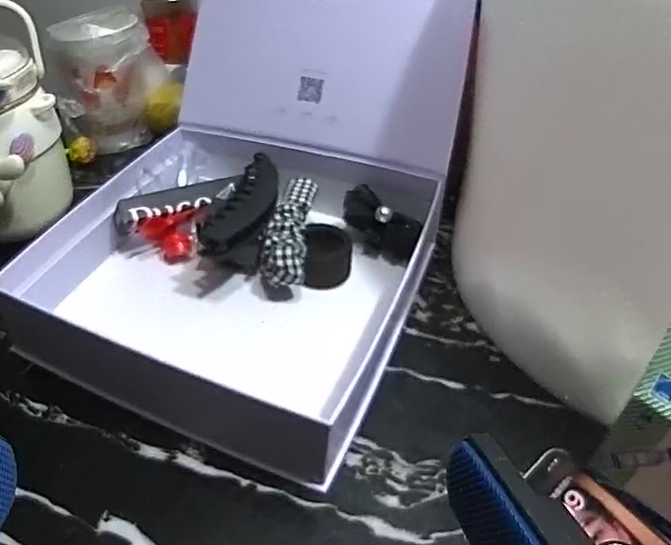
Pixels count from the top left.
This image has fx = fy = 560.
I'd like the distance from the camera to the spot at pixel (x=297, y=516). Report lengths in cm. ~26.1 cm.
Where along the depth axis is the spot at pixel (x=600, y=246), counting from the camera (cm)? ~27.7 cm.
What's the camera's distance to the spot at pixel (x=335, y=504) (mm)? ~268 mm.
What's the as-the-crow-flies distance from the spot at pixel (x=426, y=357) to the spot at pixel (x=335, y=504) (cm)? ~11.6 cm.
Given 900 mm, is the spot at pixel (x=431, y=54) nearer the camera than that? Yes.
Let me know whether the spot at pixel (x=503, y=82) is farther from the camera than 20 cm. Yes.
